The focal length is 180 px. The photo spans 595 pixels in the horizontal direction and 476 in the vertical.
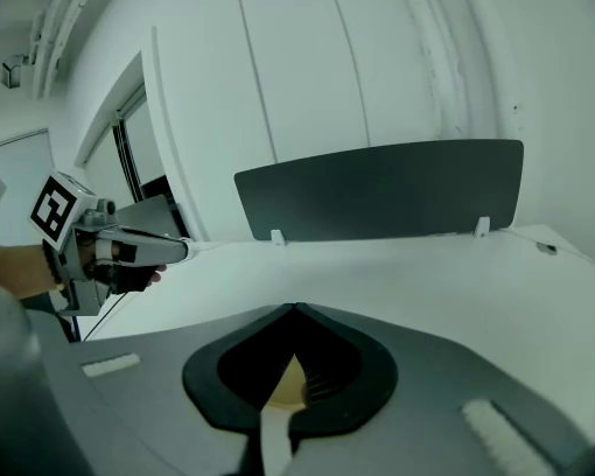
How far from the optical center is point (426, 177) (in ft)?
1.117

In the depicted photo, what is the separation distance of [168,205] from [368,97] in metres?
0.877

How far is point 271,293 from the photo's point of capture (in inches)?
15.38

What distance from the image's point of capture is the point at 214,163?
2.033 feet

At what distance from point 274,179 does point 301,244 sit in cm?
21.5

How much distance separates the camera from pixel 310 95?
418 mm

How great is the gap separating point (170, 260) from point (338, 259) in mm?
365

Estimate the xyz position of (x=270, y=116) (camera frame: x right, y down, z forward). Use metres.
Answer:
(-0.088, -0.388, 0.480)

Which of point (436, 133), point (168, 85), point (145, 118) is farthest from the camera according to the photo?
point (145, 118)

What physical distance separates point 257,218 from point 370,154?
0.374 metres

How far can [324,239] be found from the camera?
521 millimetres

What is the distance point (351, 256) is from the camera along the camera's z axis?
0.442m

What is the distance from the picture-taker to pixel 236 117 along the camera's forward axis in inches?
19.85

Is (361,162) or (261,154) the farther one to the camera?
(261,154)

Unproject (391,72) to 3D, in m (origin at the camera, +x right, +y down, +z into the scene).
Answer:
(0.264, -0.445, 0.327)

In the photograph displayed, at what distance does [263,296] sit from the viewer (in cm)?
38.5

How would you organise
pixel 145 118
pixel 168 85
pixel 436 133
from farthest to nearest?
1. pixel 145 118
2. pixel 168 85
3. pixel 436 133

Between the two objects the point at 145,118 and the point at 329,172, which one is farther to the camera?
the point at 145,118

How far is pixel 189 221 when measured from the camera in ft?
2.550

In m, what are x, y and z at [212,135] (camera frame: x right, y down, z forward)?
(-0.323, -0.382, 0.560)

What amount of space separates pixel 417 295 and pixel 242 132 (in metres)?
0.675

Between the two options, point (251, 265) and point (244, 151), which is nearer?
point (251, 265)

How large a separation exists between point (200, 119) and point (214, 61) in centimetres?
22.8
